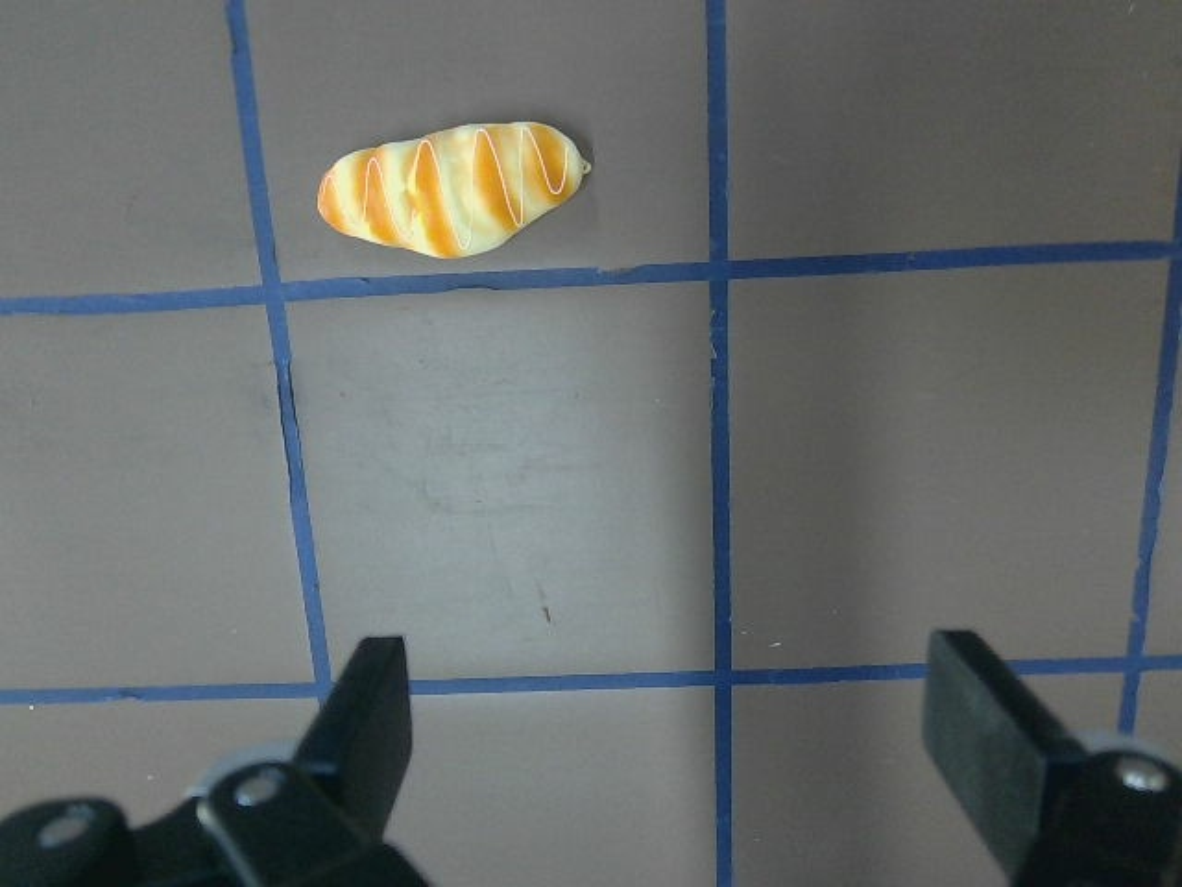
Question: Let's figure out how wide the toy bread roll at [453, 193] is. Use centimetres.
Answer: about 5.8 cm

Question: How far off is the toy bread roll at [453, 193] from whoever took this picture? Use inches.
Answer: about 16.1 in

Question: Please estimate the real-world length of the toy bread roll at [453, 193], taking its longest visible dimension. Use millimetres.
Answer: about 131 mm

